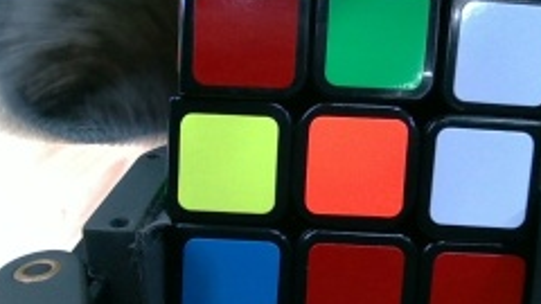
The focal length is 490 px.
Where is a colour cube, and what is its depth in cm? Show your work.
Location: (361, 158)
Opposite edges: (170, 150), (535, 171)
Apparent size = √((535 − 170)² + (171 − 150)²) = 366 px
Physical size ≈ 6.0 cm
Depth = focal length × physical size / apparent size = 490 × 6.0 / 366 = 8.0 cm
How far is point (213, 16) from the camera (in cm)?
7.7
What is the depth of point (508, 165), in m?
0.080
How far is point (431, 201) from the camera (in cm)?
8.2
